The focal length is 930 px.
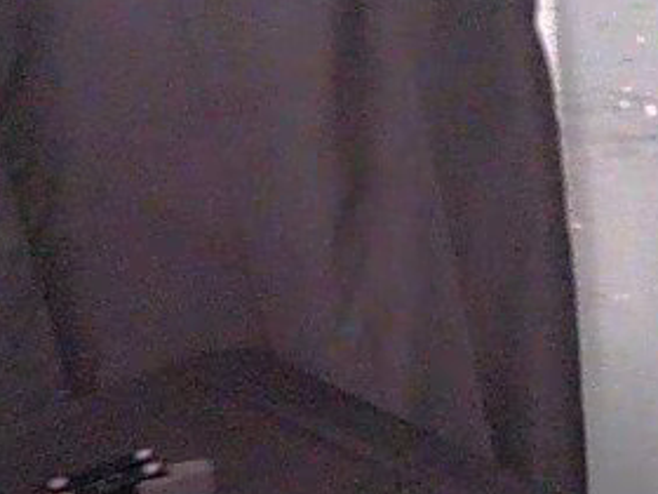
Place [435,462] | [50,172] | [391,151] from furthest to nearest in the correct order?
[391,151] > [50,172] > [435,462]

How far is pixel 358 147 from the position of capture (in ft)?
2.873

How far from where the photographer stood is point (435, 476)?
62.7cm

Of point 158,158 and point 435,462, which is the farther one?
point 158,158

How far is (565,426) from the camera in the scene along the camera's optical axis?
36.56 inches

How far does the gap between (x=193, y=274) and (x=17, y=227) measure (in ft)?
0.555

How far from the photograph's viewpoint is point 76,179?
799 mm

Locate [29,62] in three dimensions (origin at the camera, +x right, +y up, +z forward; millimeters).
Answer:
(-249, 153, 758)

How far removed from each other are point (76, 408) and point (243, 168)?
26.6cm

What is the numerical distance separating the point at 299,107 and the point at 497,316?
27.8 cm

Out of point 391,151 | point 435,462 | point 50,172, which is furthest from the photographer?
point 391,151

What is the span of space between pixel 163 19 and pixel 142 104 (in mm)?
75

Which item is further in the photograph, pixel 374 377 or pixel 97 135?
pixel 374 377

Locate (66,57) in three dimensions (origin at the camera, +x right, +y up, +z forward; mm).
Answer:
(-220, 159, 770)

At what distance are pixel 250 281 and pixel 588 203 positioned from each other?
0.329m

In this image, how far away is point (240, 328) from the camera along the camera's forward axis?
2.962ft

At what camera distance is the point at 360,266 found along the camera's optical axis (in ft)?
2.974

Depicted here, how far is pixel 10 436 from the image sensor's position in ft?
2.586

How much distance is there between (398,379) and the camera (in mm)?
937

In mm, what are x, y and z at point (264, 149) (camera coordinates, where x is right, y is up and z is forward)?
(-61, 89, 856)

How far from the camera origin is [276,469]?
0.665 meters

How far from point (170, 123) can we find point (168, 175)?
0.153ft

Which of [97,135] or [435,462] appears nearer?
[435,462]
